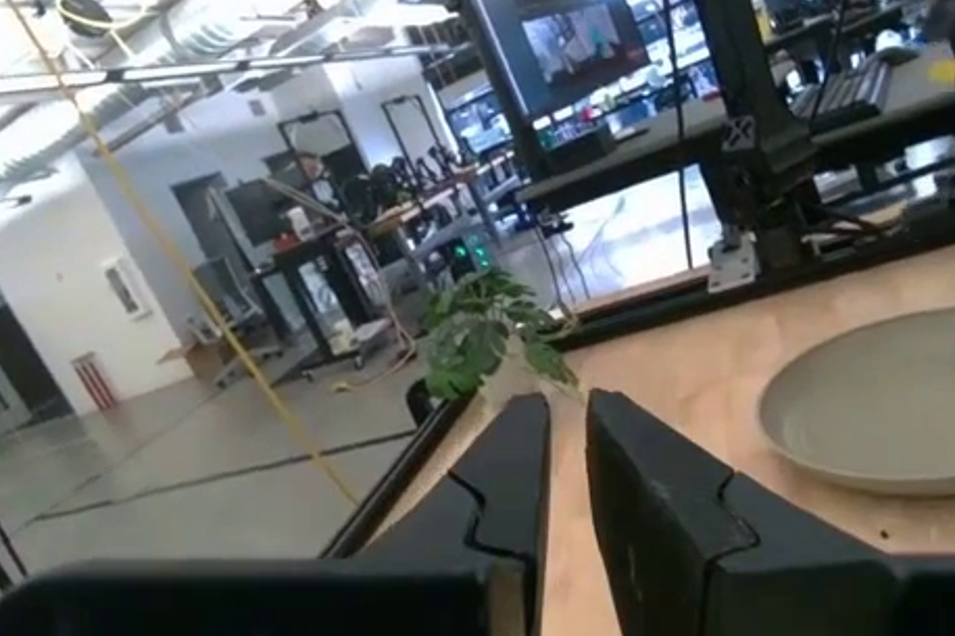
Is the empty grey plate seen at (x=951, y=399) less than 1000 millimetres from where the fingers end? (Y/N)
Y
